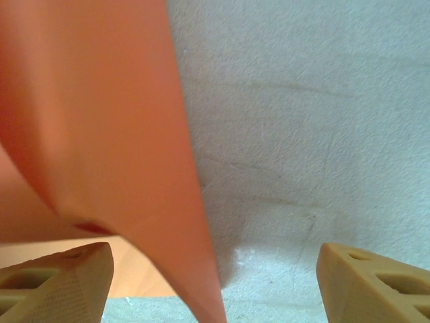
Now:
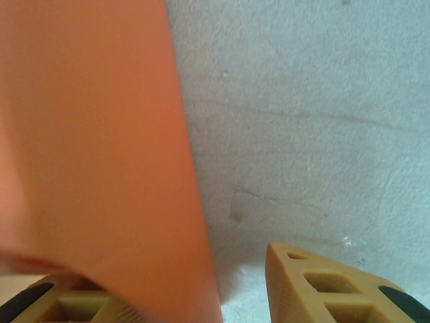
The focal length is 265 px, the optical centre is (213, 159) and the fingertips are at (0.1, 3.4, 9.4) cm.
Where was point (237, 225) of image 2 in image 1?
[202, 189]
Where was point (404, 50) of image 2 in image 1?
[337, 25]
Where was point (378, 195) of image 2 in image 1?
[324, 156]
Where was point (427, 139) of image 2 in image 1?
[362, 104]
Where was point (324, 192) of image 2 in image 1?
[277, 155]
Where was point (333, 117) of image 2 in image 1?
[281, 86]
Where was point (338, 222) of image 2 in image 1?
[291, 182]
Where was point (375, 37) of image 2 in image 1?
[313, 14]
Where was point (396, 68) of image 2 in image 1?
[332, 41]
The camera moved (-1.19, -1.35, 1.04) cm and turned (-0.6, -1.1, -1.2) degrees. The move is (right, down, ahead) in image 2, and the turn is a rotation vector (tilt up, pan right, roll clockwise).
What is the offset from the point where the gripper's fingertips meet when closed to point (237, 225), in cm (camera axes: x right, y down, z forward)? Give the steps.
Match in image 1: (202, 189)
Lens distortion: small
With the camera's turn undone = (202, 189) rotated by (0.6, 1.1, 1.2) degrees = (207, 186)
Parallax in y = 186 − 225 = -39 px
Pixels from centre = 186 − 159 = 27 px
Depth = (focal length × move down − pixels from centre × move ahead) ÷ parallax = (265 × (-1.35) − 27 × 1.04) ÷ (-39) = (-357.75 − 28.08) ÷ (-39) = -385.83 ÷ (-39) = 9.9 cm
Right of the camera = (x − centre x) × depth ÷ focal length = (237 − 213) × 9.9 ÷ 265 = 0.9 cm
Down from the camera = (y − centre y) × depth ÷ focal length = (225 − 159) × 9.9 ÷ 265 = 2.5 cm
From the fingertips = (right, down, depth) − fingertips = (0.9, 2.5, 9.9) − (0.1, 3.4, 9.4) = (0.8, -0.9, 0.5) cm
If I closed now, would that point be between the fingertips? maybe
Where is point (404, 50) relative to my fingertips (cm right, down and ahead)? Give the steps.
Match in image 1: (337, 25)
Lens distortion: small
With the camera's turn undone = (337, 25) rotated by (0.6, 1.1, 1.2) degrees = (347, 23)
Parallax in x = 347 − 404 = -57 px
Pixels from centre = 347 − 213 = 134 px
Depth = (focal length × move right − pixels from centre × move ahead) ÷ parallax = (265 × (-1.19) − 134 × 1.04) ÷ (-57) = (-315.35 − 139.36) ÷ (-57) = -454.71 ÷ (-57) = 8.0 cm
Right of the camera = (x − centre x) × depth ÷ focal length = (404 − 213) × 8.0 ÷ 265 = 5.8 cm
Down from the camera = (y − centre y) × depth ÷ focal length = (50 − 159) × 8.0 ÷ 265 = -3.3 cm
From the fingertips = (right, down, depth) − fingertips = (5.8, -3.3, 8.0) − (0.1, 3.4, 9.4) = (5.7, -6.7, -1.4) cm
If I closed now, would that point be between the fingertips? no
